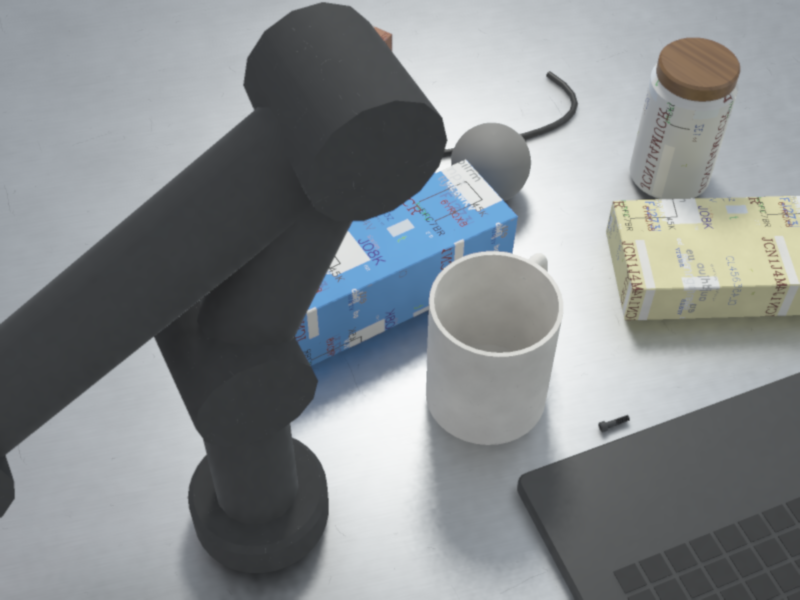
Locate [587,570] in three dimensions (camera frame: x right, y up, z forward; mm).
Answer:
(122, -176, 732)

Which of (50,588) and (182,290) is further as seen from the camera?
(50,588)

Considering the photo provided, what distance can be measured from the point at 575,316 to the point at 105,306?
43.8 cm

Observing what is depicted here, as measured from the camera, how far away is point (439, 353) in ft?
2.466

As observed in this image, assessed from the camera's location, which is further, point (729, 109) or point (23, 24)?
point (23, 24)

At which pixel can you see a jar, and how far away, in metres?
[684,118], 0.876 metres

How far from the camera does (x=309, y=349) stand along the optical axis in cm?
82.8

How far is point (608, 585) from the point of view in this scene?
725 millimetres

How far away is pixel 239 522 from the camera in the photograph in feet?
2.382

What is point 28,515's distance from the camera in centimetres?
76.7

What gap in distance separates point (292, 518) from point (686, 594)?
25.8 cm

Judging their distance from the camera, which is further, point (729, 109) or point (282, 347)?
point (729, 109)

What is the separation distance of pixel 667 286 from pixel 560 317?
5.71 inches

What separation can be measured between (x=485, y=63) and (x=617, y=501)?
1.555 feet

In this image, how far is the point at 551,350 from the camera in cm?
74.7

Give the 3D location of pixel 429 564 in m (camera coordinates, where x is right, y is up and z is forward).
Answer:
(0.020, -0.175, 0.746)

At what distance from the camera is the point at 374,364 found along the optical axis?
84.7 cm

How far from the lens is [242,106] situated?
3.360 ft

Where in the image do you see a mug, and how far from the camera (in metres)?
(495, 321), 0.831 metres
